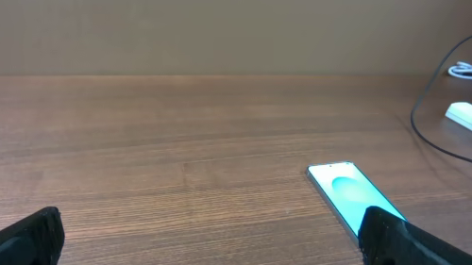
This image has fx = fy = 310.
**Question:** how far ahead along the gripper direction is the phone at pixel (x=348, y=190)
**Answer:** 210 millimeters

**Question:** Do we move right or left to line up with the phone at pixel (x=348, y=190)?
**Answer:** right

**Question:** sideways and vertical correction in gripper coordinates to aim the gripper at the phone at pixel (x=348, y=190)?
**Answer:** 157 millimeters right; 164 millimeters down

